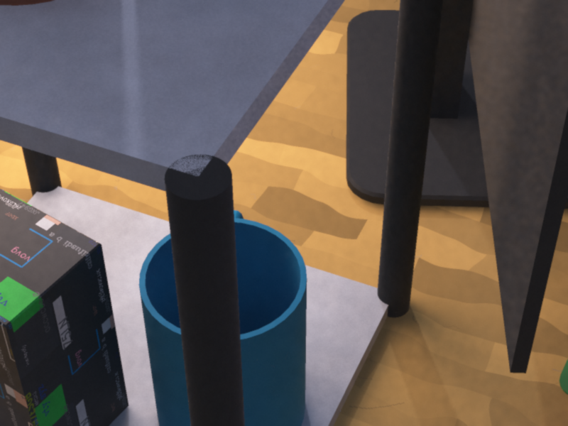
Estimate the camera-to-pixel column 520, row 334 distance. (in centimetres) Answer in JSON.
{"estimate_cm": 54.8}
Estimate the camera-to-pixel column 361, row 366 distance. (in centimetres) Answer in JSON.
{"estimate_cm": 66.2}
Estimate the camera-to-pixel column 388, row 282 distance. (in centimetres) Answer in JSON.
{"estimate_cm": 67.1}
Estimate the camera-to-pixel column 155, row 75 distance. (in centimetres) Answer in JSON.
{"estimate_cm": 37.9}
